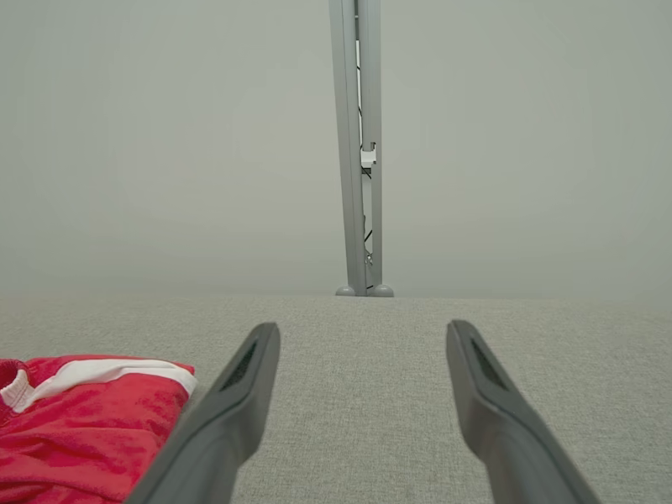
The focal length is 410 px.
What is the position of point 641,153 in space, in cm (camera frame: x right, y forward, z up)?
(47.6, 63.6, 15.5)

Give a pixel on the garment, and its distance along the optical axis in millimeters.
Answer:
[31,440], 250 millimeters

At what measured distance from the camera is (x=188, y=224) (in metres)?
0.805

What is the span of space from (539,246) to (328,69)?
1.508 ft

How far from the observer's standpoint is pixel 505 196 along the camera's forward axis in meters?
0.698

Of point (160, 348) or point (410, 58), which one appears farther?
point (410, 58)

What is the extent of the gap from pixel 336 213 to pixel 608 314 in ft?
1.508

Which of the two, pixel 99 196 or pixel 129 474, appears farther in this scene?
pixel 99 196

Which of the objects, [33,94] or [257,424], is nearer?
[257,424]

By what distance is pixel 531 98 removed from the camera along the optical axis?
641 millimetres

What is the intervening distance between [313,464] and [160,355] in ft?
0.655

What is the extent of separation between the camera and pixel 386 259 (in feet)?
2.554

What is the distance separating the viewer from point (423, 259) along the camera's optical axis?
76.6 cm

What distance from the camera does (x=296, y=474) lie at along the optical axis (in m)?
0.248

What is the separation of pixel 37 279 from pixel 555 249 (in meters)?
1.043

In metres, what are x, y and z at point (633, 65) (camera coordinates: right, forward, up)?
(0.431, 0.599, 0.272)

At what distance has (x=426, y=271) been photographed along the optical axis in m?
0.774

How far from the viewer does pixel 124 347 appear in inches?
15.72
